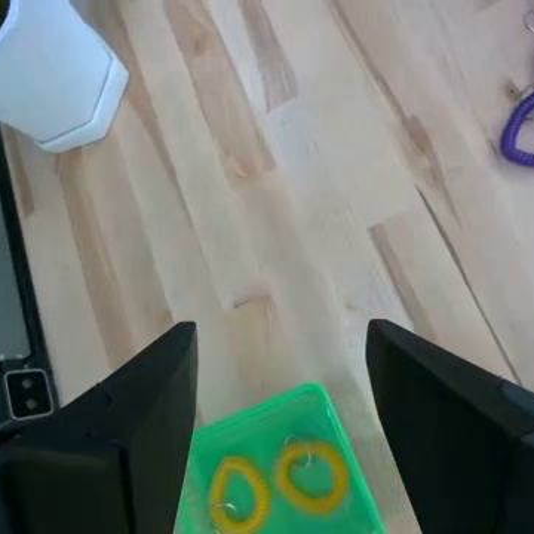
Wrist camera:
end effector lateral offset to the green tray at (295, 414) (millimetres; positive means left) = -26
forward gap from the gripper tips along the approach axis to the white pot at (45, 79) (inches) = 13.1
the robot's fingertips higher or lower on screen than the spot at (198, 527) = higher
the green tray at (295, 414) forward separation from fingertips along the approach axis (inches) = 7.6
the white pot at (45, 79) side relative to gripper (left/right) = left
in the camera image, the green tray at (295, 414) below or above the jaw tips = below
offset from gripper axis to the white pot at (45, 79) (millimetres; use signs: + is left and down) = 177, -60
